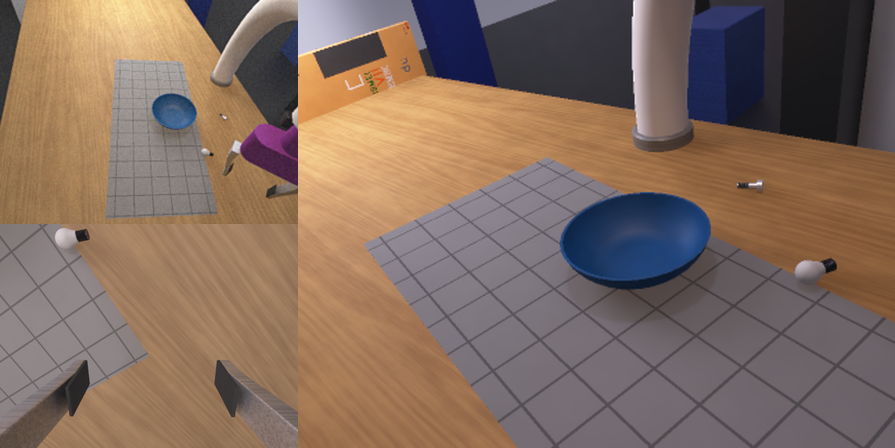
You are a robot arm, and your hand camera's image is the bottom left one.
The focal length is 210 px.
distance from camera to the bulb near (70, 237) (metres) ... 0.227
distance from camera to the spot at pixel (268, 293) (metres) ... 0.256
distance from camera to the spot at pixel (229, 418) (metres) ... 0.312
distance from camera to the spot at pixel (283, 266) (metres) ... 0.246
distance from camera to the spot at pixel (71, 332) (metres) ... 0.279
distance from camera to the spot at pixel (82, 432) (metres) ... 0.329
